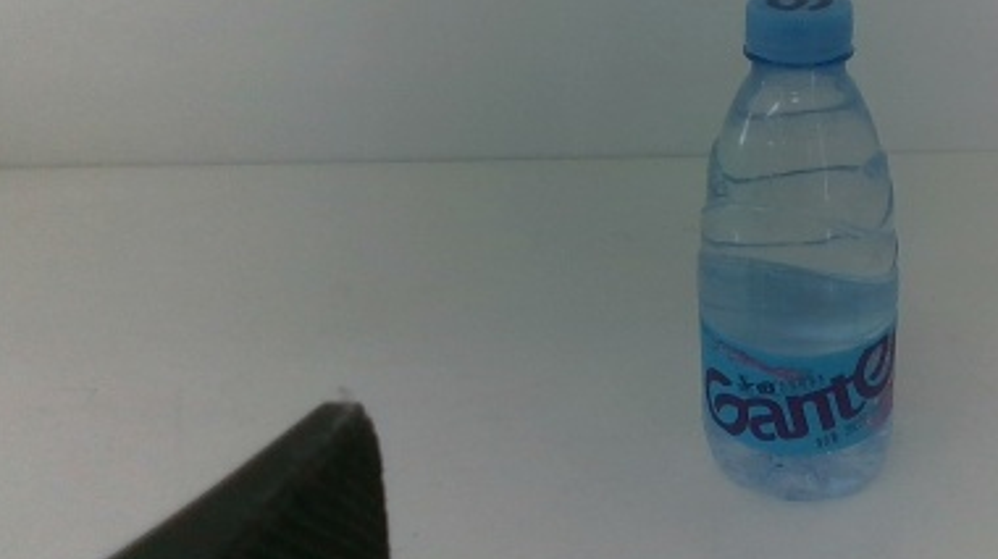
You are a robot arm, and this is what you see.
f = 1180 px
How far apart are the fingertips and the bottle? (Unit: mm)
238 millimetres
Distance of the blue cap from the gripper fingertips? (Unit: mm)
234 millimetres
